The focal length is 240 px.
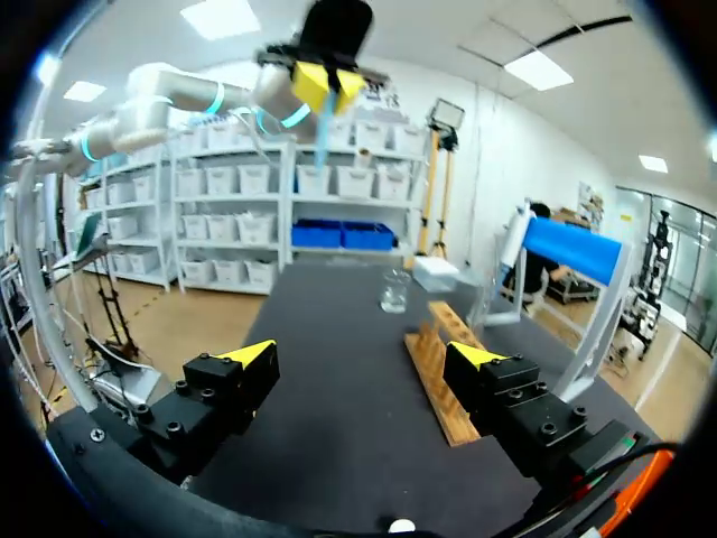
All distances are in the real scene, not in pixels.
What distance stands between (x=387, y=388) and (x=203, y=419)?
1.051 ft

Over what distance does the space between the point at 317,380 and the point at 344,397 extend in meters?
0.051

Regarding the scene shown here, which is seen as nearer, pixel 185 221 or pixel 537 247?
pixel 537 247

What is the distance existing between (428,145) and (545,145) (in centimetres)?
234.6

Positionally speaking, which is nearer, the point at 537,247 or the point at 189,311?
the point at 537,247

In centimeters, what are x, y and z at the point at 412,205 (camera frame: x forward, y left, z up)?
(196.0, -42.5, 48.1)

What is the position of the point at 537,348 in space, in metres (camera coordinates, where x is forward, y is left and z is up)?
(0.392, -0.385, -0.191)

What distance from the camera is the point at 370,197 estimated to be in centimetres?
198.5

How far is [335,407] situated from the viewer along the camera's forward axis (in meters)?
0.274

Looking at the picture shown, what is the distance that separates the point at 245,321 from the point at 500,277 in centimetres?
179.5

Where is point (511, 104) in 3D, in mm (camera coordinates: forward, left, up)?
(2202, -2012, 2129)

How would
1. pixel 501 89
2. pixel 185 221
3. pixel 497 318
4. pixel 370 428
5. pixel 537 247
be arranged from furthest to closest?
pixel 501 89
pixel 185 221
pixel 497 318
pixel 537 247
pixel 370 428

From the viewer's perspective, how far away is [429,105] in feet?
7.081

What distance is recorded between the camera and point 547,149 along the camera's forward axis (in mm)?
2431

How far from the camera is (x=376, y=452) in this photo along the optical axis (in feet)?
0.681

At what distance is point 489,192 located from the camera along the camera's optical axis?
8.269ft

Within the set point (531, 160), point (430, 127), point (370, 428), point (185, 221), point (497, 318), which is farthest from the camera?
point (531, 160)

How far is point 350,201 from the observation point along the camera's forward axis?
1.857 meters

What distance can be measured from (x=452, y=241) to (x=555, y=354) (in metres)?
2.384

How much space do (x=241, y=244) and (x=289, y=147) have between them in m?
0.901

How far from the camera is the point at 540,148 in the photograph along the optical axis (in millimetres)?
2421

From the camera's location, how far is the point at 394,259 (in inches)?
94.65
